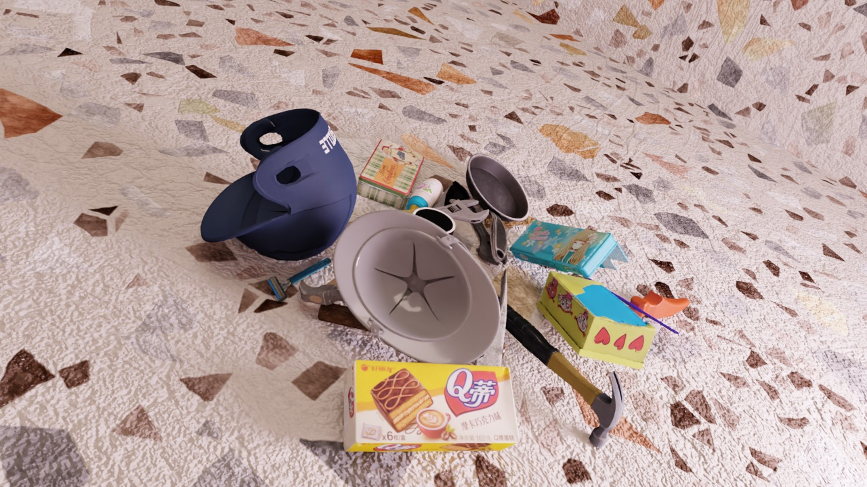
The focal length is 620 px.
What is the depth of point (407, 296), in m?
0.889
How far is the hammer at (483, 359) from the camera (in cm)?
100.5
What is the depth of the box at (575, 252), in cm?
122.1
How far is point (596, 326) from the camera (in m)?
1.040
